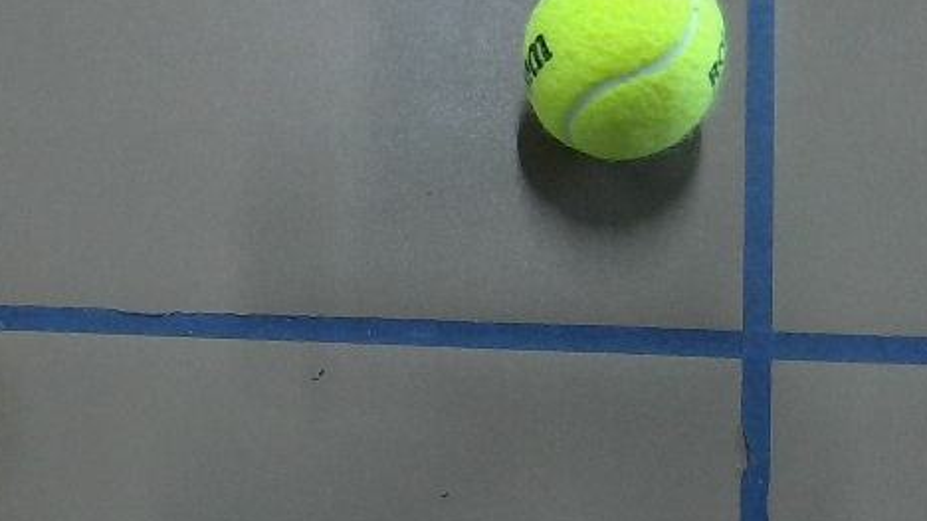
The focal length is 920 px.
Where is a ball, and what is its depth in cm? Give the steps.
Location: (624, 38)
Endpoints: (523, 54), (723, 54)
Apparent size = 723 - 523 = 200 px
Physical size ≈ 6.3 cm
Depth = focal length * physical size / apparent size = 920 * 6.3 / 200 = 29.0 cm
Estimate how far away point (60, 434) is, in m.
0.36
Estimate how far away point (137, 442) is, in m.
0.35
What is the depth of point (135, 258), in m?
0.36
